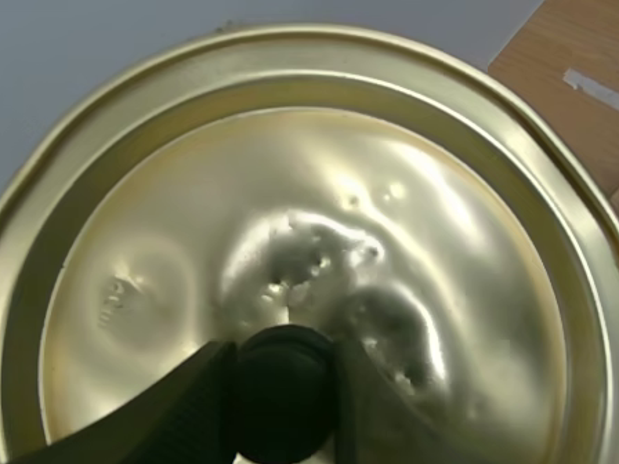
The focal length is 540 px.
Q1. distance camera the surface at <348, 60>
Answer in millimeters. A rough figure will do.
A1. roughly 130 mm

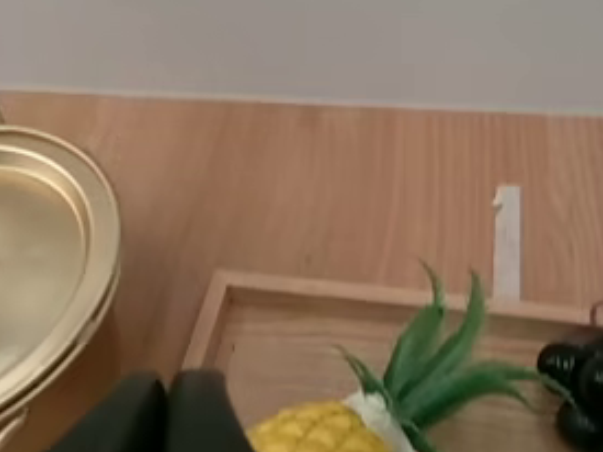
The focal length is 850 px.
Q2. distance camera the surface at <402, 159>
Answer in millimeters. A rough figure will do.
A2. roughly 462 mm

